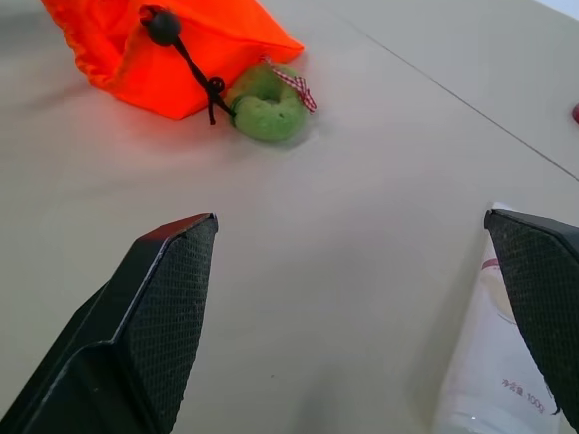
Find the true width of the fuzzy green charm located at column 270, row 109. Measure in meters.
Around 0.053 m, I'd say.

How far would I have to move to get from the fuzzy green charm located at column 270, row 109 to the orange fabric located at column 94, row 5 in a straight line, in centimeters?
roughly 12.8 cm

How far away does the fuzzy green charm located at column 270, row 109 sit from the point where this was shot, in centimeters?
Estimated at 26.0 cm.

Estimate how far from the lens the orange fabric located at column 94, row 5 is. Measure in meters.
0.248 m or so.

